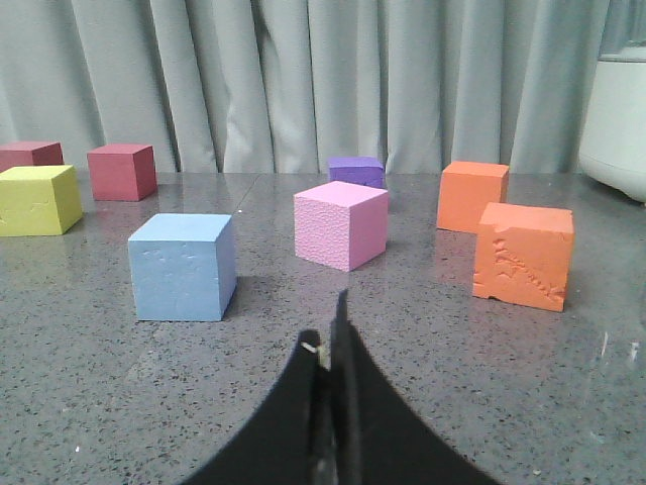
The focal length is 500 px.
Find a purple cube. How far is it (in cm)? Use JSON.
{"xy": [364, 171], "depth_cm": 54.6}
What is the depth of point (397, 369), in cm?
29.4
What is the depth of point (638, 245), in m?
0.477
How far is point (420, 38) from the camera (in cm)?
68.8
